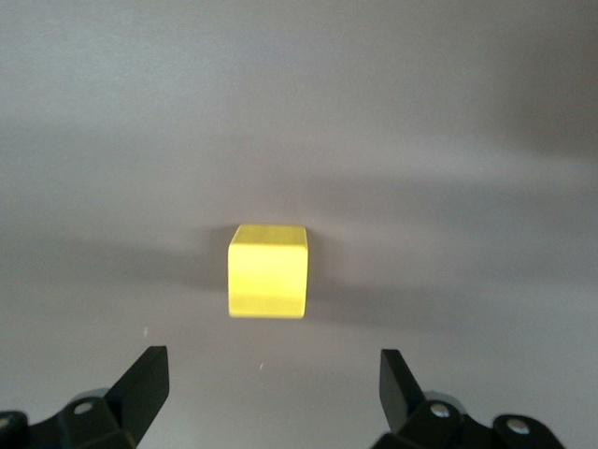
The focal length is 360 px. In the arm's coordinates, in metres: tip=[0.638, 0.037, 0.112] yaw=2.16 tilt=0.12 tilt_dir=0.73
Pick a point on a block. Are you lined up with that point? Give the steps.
Block: at (268, 271)
Where the gripper would land: (281, 293)
Gap right in the picture ≈ -0.007 m
Gap up in the picture ≈ 0.014 m
Picture right, in the arm's axes = (cos(yaw), sin(yaw)) = (cos(2.16), sin(2.16)) = (-0.556, 0.831)
Picture up, in the arm's axes = (-sin(yaw), cos(yaw)) = (-0.831, -0.556)
Move = gap right × picture right + gap up × picture up = -0.007 × (-0.556, 0.831) + 0.014 × (-0.831, -0.556) = (-0.008, -0.014) m
Goal = tip + move = (0.638, 0.037) + (-0.008, -0.014) = (0.630, 0.023) m
Length of the move = √((-0.008)² + (-0.014)²) = 0.016 m
Lined up (within 0.02 m)? 0.016 < 0.02, so yes
